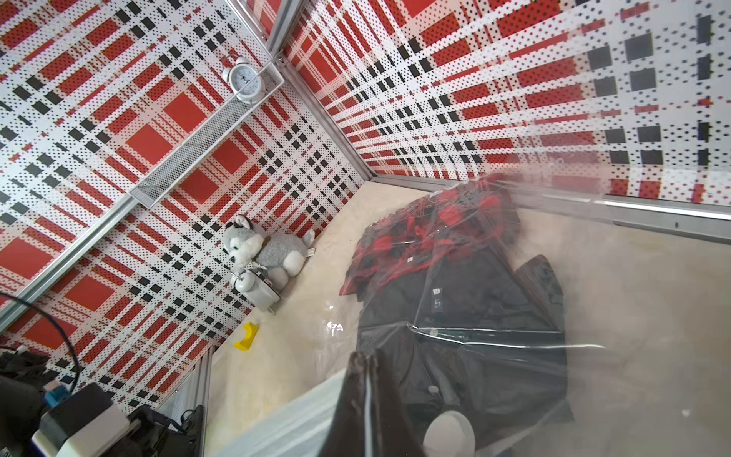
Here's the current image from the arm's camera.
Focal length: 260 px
1. closest to cam between point <160, 346> and point <463, 77>? Return JSON.
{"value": "point <463, 77>"}
2. From this vantage point, how far off is point <180, 83>, in mm? Roughly is fine. Return JSON.
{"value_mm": 648}
3. How far off is point <521, 176> from whoever took this picture, in mm? Roughly is fine. Return JSON.
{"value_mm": 466}
4. Note to self: check how much farther point <549, 203> is from the camera than point <586, 395>. Give it in mm. Roughly is fine. Return JSON.
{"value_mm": 158}
5. Measure how far point <180, 83> and point <463, 77> are from each other. Give it in mm. Roughly is fine. Return JSON.
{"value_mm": 679}
6. How far into the scene is point <176, 65>, counting from the camera, in mm? Roughly is fine. Return JSON.
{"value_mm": 637}
7. Report the point-to-point distance between point <176, 65> and point <549, 203>. Give it in mm. Roughly is fine. Return JSON.
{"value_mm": 863}
